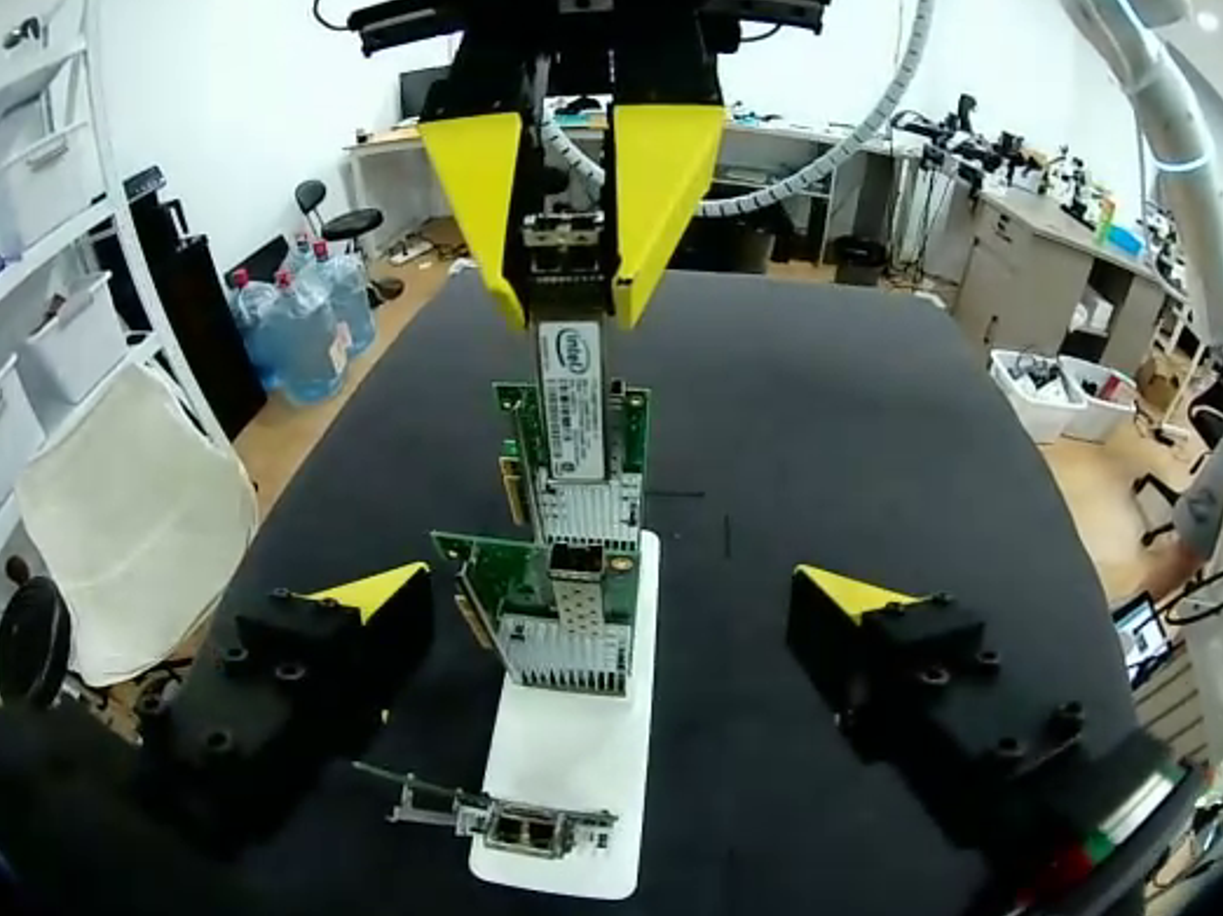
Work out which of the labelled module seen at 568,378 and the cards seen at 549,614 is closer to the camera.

The labelled module is nearer the lens.

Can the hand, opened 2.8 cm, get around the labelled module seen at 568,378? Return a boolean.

True

